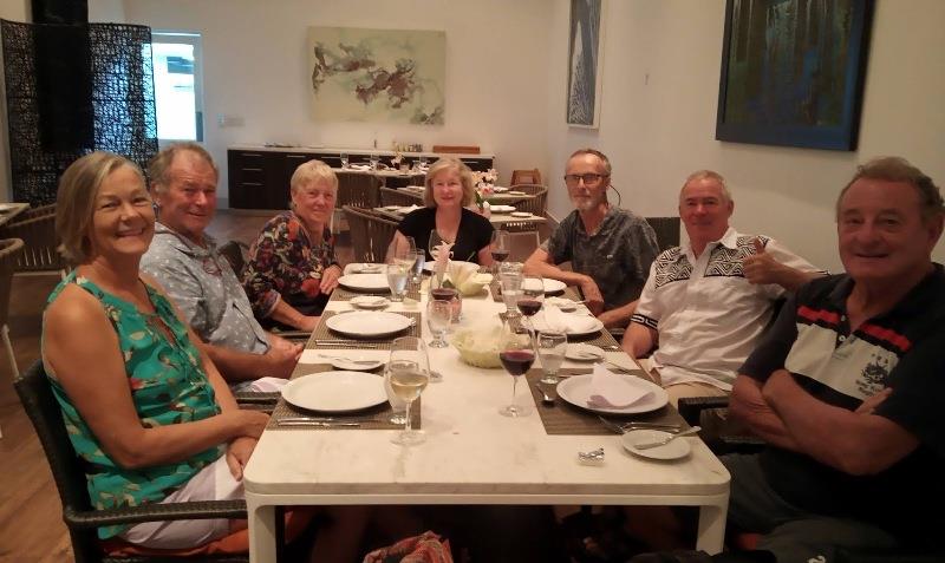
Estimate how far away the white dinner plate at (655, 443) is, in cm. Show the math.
Edge pixels: (619, 440), (692, 450)
Physical size ≈ 14.5 cm
Size in pixels = sqrt((692 - 619)^2 + (450 - 440)^2) = 74 px
Focal length ≈ 750 px
Depth = focal length * physical size / size in pixels = 750 * 14.5 / 74 = 147.0 cm
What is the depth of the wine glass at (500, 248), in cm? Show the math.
Edge pixels: (498, 230), (496, 272)
Physical size ≈ 16.3 cm
Size in pixels = sqrt((498 - 496)^2 + (272 - 230)^2) = 42 px
Depth = focal length * physical size / size in pixels = 750 * 16.3 / 42 = 291.1 cm
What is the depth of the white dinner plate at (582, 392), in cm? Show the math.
Edge pixels: (558, 394), (667, 394)
Physical size ≈ 25.3 cm
Size in pixels = 667 - 558 = 109 px
Depth = focal length * physical size / size in pixels = 750 * 25.3 / 109 = 174.1 cm
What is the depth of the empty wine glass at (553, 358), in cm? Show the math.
Edge pixels: (551, 331), (551, 384)
Physical size ≈ 12.3 cm
Size in pixels = 384 - 331 = 53 px
Depth = focal length * physical size / size in pixels = 750 * 12.3 / 53 = 174.1 cm
